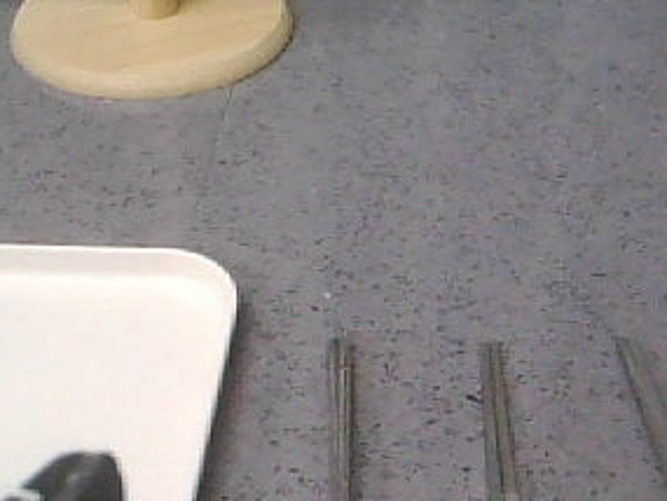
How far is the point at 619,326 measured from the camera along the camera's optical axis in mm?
453

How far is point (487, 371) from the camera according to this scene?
43.4 cm

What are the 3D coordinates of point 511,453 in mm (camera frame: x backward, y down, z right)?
(-401, 71, 62)

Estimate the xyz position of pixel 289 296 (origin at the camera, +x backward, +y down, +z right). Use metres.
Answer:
(-0.473, 0.019, -0.018)

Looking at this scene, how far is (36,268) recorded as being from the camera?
0.48 m

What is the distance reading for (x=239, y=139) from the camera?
56.5cm

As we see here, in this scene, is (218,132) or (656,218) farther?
(218,132)

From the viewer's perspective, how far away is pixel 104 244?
50.2 cm

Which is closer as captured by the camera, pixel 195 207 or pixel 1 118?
pixel 195 207

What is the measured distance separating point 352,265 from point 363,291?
0.02m

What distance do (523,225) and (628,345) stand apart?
8.5 cm

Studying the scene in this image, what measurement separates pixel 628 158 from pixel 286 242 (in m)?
0.17

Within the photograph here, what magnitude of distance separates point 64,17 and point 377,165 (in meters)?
0.21

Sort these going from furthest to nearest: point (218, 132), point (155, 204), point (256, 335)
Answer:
1. point (218, 132)
2. point (155, 204)
3. point (256, 335)

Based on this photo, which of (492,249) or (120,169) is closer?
(492,249)

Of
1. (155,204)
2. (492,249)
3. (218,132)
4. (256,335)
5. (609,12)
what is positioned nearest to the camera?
(256,335)

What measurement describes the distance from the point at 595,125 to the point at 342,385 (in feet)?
0.72

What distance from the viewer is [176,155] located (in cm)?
55.6

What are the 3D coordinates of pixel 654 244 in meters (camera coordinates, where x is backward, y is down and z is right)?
(-0.492, -0.002, 0.139)

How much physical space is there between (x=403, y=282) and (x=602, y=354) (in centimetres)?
8.8

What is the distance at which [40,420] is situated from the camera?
16.65 inches

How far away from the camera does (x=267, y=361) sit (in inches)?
17.48

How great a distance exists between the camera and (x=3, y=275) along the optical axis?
0.48 metres
